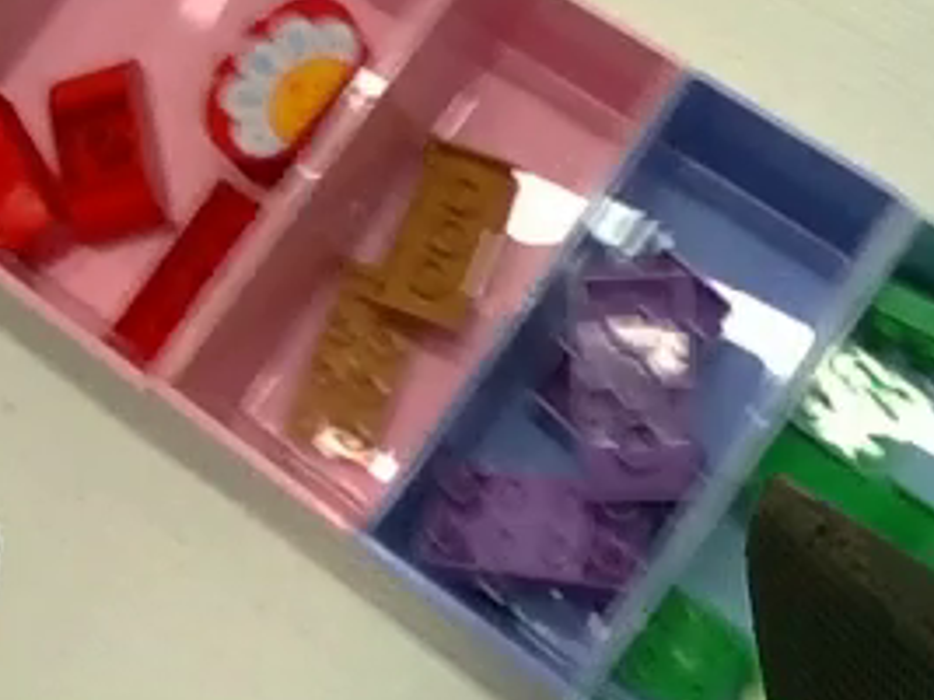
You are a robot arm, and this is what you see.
[request] Is the purple lego at pixel x=519, y=526's width bigger than 2 cm?
[reply] Yes
[request] The length of the purple lego at pixel x=519, y=526 is what? In cm, please.
[reply] Around 6.6 cm
[request] Along its longest axis, how long is the red lego at pixel x=99, y=113? In cm, please.
[reply] Around 5.8 cm
[request] The red lego at pixel x=99, y=113 and the purple lego at pixel x=519, y=526: which one is nearer to the camera?
[reply] The purple lego
[request] What is the true 3D distance from the red lego at pixel x=99, y=113 to the purple lego at pixel x=519, y=526? In cm, please.
[reply] Around 20.9 cm
